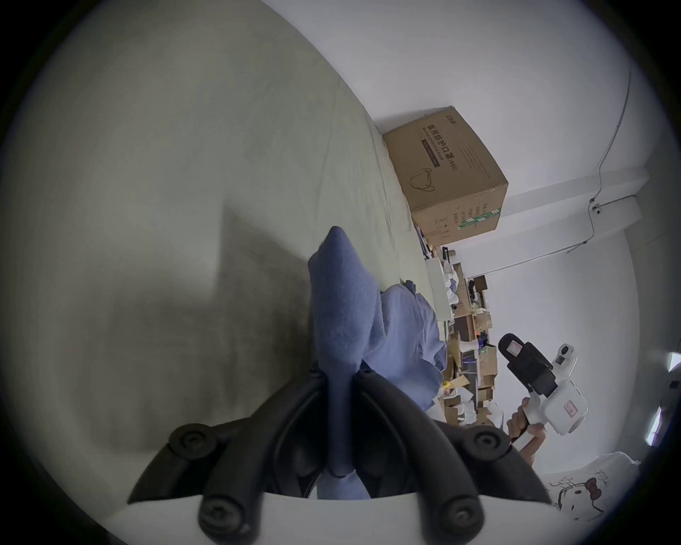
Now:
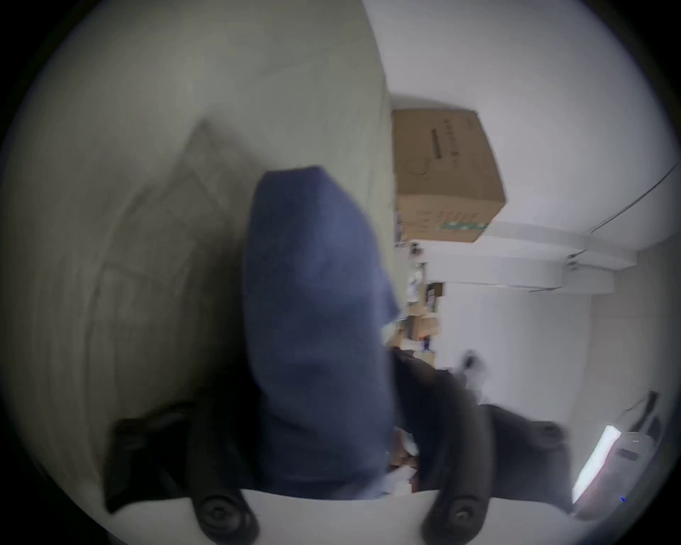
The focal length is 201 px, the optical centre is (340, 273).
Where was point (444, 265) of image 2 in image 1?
[479, 258]
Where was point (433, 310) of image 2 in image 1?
[482, 305]
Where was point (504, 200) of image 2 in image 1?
[506, 182]
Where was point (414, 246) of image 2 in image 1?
[445, 250]
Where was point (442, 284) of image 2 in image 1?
[483, 277]
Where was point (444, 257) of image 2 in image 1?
[476, 249]
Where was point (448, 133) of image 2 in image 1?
[436, 139]
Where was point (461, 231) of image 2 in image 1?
[481, 223]
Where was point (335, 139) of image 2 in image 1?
[359, 215]
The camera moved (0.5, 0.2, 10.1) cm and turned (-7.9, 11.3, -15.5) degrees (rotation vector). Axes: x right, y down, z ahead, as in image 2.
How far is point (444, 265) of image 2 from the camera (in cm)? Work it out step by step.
In image 1: (479, 258)
Lens distortion: too large to triangulate
Depth by eye ~ 277.4 cm
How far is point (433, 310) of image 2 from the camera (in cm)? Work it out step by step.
In image 1: (482, 305)
Lens distortion: too large to triangulate
Depth by eye ~ 269.4 cm
